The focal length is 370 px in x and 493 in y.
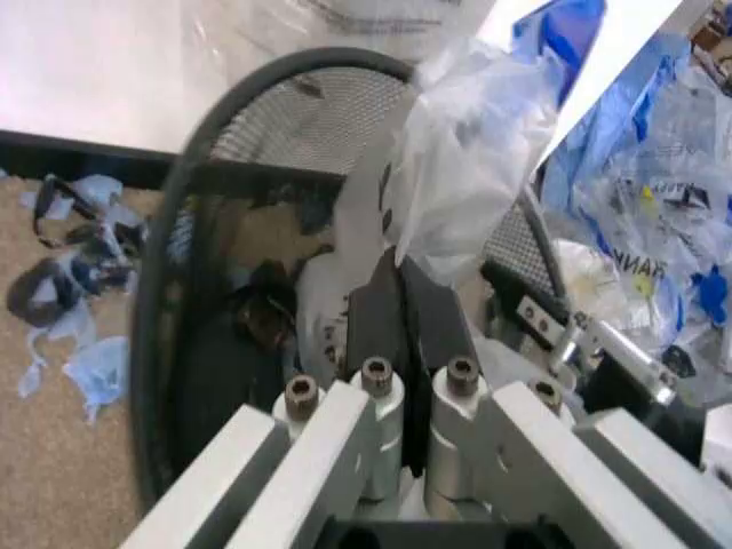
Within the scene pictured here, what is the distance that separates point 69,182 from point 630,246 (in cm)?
96.9

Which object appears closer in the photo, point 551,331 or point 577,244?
point 551,331

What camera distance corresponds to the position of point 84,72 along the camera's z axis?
37.2 cm

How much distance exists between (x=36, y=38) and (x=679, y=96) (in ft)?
3.902

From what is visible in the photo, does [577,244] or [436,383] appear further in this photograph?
[577,244]

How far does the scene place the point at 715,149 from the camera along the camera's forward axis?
2.613 ft

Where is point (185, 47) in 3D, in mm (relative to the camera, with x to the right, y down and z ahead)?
(-187, -182, 385)

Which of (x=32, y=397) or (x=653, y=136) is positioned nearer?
(x=32, y=397)

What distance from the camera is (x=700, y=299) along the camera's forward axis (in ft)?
2.819

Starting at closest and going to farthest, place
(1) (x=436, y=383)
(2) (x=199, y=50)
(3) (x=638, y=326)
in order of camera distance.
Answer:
(1) (x=436, y=383) < (2) (x=199, y=50) < (3) (x=638, y=326)

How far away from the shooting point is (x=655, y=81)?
877mm

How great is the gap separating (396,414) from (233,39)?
31.6 centimetres

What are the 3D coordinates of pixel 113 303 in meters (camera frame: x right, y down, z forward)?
(-0.286, 0.021, 0.420)

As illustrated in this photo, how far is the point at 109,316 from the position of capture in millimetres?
413

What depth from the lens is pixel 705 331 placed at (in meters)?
0.865

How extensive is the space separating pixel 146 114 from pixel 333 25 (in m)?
0.257

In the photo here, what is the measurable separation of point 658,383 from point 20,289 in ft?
1.783

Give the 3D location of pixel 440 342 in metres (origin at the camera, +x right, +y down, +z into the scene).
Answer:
(0.020, 0.013, 0.099)

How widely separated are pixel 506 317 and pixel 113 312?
415 millimetres

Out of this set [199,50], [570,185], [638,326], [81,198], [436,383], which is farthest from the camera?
[570,185]

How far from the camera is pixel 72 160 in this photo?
42.7 cm

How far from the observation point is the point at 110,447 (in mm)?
372

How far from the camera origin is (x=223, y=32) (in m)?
0.318
